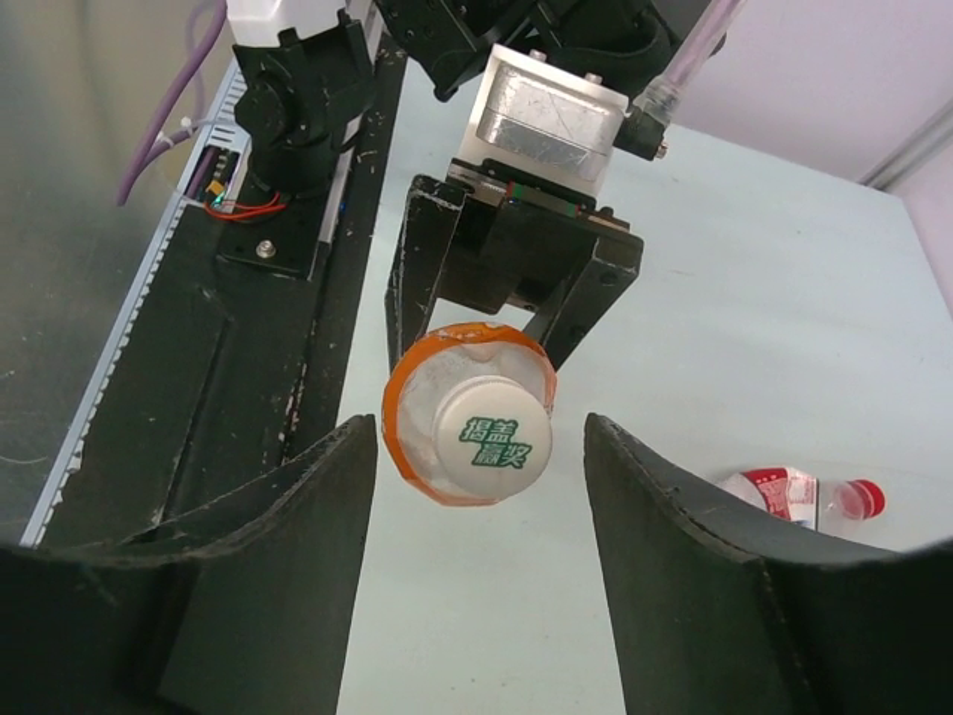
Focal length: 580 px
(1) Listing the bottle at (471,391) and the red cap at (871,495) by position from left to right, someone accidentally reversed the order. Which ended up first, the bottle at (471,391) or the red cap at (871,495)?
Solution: the red cap
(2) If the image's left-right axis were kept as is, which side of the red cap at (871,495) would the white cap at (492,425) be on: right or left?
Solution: left
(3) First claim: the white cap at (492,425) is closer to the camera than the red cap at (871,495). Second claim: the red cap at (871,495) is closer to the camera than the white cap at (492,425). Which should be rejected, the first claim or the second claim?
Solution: the second claim
